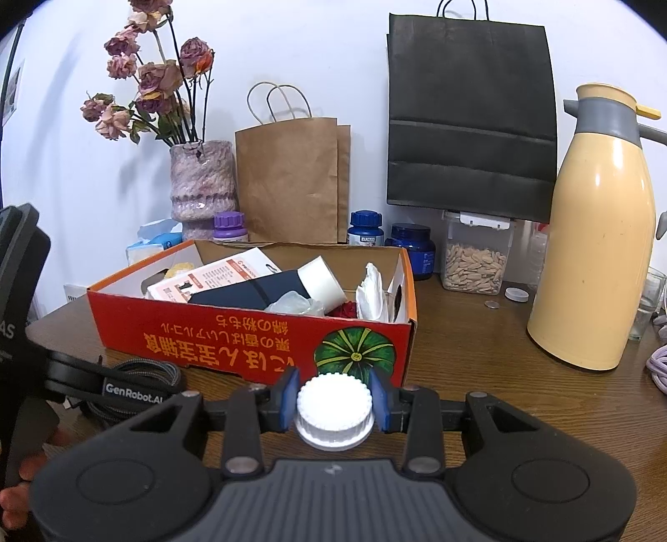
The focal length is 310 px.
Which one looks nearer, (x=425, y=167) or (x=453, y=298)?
(x=425, y=167)

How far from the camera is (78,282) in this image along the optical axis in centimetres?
90.7

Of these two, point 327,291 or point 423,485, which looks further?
point 327,291

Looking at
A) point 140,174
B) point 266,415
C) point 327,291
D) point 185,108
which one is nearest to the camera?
point 266,415

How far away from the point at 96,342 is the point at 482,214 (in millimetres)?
546

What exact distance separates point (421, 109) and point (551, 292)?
30.5 centimetres

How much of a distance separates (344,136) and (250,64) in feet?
0.925

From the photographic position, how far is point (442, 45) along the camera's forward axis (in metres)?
0.326

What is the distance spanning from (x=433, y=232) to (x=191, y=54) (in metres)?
0.512

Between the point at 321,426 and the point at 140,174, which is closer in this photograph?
the point at 321,426

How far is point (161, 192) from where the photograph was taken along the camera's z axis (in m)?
0.664

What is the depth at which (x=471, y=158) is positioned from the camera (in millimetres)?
376

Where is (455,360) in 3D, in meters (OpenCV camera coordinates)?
(0.121, 0.060, 0.290)

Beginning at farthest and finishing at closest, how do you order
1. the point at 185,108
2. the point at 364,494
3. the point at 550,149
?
the point at 185,108 > the point at 550,149 > the point at 364,494

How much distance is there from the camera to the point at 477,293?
45.5cm

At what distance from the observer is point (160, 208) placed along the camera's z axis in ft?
2.238

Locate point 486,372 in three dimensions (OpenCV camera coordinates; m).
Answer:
(0.147, 0.069, 0.269)

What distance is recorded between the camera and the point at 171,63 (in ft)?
1.117

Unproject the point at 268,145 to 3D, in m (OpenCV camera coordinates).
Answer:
(-0.117, -0.274, 0.490)

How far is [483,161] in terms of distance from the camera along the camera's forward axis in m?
0.372

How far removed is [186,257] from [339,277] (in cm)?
23.9

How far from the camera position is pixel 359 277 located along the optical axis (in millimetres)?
437

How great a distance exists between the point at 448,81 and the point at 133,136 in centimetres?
56.3
